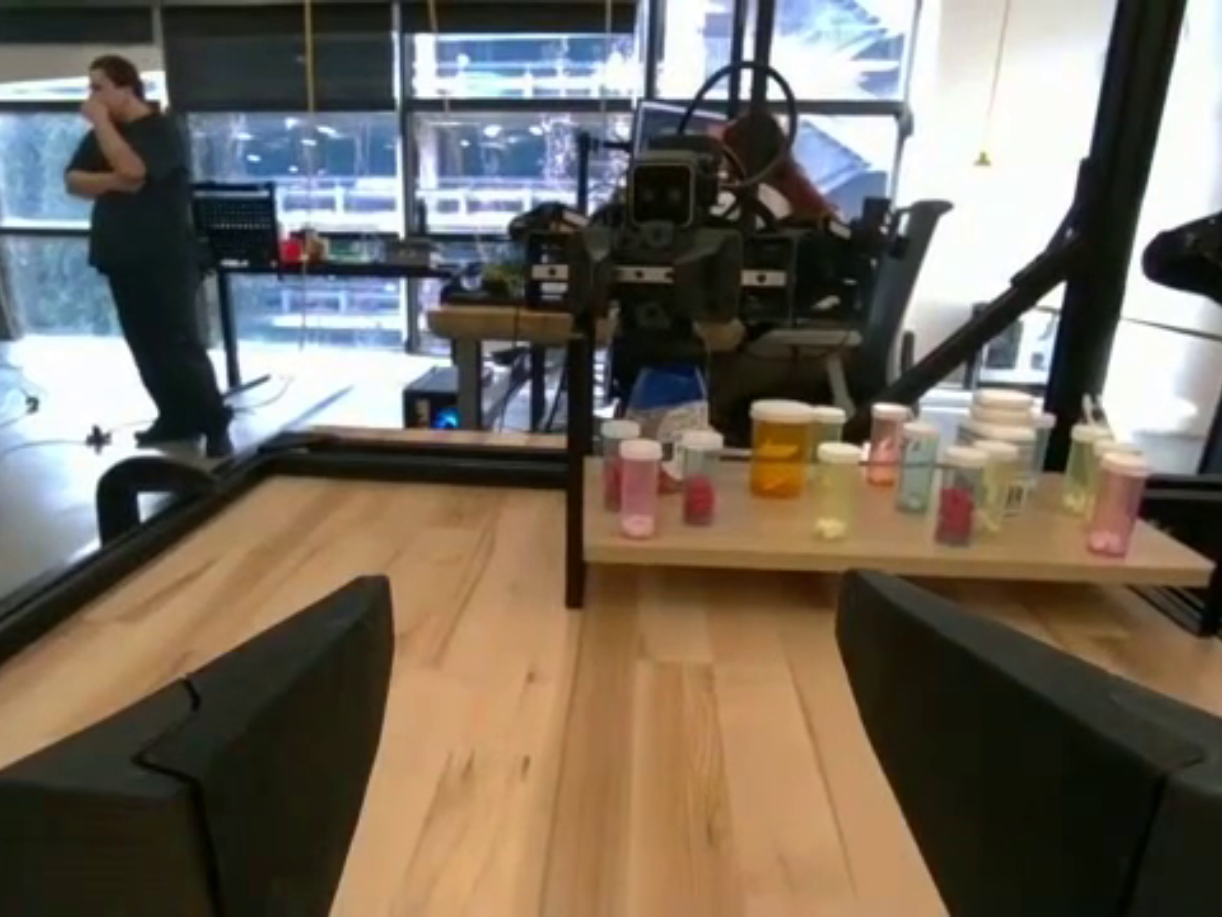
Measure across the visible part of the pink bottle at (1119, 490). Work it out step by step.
Actual size: about 6.5 cm
Endpoints: (1106, 553), (1127, 454)
Size in the image = sqrt((1127 - 1106)^2 + (553 - 454)^2) = 101 px
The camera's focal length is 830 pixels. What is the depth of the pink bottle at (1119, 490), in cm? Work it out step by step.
Distance from the camera = focal length * actual size / size in the image = 830 * 6.5 / 101 = 53.4 cm
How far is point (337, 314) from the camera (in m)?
4.512
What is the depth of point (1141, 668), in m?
0.477
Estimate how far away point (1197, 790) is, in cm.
5.5
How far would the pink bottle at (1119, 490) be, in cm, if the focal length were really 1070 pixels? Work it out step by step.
Distance from the camera = focal length * actual size / size in the image = 1070 * 6.5 / 101 = 68.9 cm
